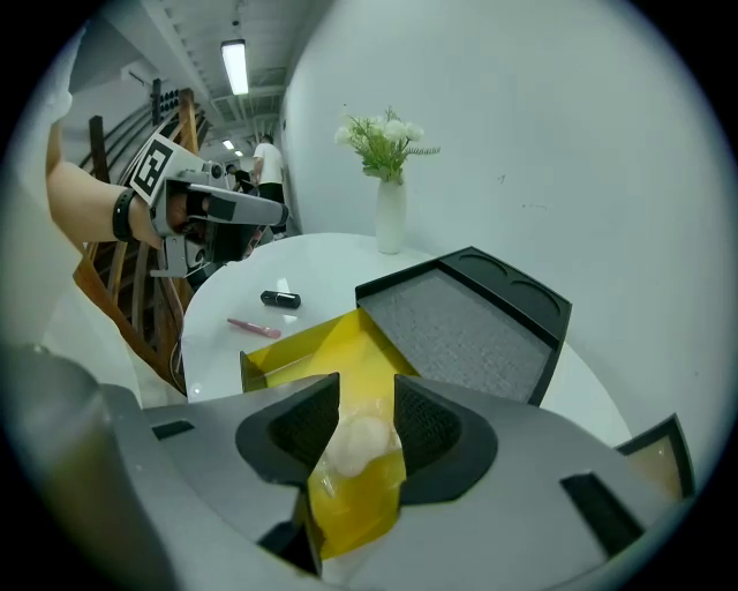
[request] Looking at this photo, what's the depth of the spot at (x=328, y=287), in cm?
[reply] approximately 33.3 centimetres
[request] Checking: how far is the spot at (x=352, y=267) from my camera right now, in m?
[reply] approximately 0.394 metres
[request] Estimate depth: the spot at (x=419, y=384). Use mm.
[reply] approximately 92 millimetres
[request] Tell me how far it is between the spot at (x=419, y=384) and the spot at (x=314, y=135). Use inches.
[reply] approximately 62.9 inches
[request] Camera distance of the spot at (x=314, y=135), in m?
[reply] approximately 1.010 metres
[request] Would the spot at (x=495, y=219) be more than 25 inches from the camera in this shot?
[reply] no
